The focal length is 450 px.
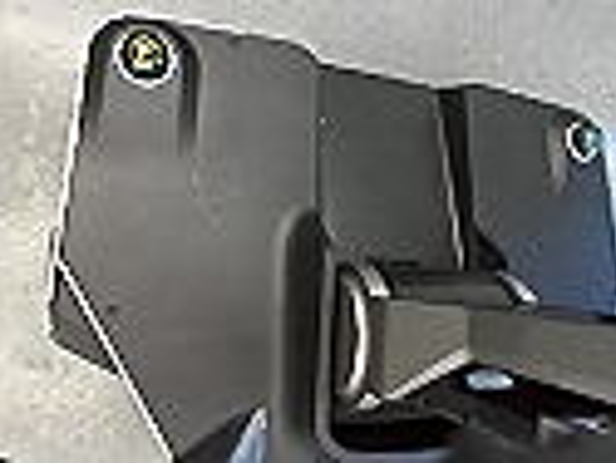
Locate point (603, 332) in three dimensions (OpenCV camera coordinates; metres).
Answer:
(0.134, 0.046, 0.198)

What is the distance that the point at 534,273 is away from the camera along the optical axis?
1.753ft

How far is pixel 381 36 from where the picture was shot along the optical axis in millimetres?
844

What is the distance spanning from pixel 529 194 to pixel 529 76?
0.532 metres

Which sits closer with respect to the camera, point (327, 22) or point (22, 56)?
point (22, 56)

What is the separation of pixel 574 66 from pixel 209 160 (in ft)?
3.118

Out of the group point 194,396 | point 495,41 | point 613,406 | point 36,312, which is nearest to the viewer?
point 613,406

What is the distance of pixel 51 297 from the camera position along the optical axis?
388 millimetres

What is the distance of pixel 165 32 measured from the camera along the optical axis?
426mm

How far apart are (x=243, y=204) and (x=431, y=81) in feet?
1.981

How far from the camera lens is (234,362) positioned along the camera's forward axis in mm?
396

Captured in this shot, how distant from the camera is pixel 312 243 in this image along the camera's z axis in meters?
0.416

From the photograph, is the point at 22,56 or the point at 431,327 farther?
the point at 22,56

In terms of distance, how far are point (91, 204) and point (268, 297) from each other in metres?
0.175

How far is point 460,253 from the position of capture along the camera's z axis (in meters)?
0.530

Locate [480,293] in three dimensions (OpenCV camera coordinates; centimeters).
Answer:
(15.4, 5.5, 39.2)

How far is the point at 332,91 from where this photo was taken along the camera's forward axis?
0.536 m

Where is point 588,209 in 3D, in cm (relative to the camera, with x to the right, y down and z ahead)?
(37.5, -3.0, 58.3)

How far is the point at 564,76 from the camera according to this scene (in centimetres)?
98.3

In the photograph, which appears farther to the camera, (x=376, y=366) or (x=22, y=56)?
(x=22, y=56)

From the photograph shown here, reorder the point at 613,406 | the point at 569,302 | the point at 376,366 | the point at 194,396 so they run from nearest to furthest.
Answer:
the point at 613,406
the point at 376,366
the point at 194,396
the point at 569,302

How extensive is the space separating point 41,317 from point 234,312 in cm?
41.7

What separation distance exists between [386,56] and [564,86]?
1.465ft
